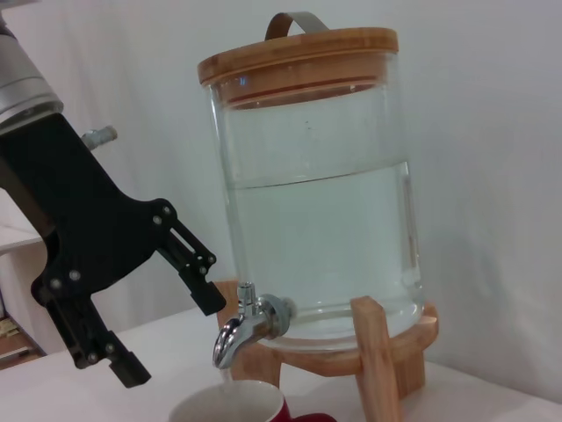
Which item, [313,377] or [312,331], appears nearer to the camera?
[312,331]

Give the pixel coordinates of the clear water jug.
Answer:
[316, 211]

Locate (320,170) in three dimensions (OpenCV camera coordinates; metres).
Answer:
(0.024, -0.030, 0.368)

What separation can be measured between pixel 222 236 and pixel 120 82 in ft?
1.45

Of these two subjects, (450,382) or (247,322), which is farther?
(450,382)

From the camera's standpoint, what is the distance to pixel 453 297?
543 mm

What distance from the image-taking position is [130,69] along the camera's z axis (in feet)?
3.49

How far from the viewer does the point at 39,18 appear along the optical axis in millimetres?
1472

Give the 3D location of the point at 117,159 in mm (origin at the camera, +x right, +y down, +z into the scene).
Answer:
(-388, -124, 1222)

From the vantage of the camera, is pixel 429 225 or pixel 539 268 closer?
pixel 539 268

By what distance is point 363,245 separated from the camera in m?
0.38

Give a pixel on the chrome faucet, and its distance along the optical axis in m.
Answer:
(249, 327), 0.381 m

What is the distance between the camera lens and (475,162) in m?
0.49

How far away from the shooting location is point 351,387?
55.7 cm

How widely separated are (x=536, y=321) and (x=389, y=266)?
181 mm

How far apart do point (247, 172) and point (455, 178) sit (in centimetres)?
22.7

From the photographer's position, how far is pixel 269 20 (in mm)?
683

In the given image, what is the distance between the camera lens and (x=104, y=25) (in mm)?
1122

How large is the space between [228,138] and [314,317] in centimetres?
14.7
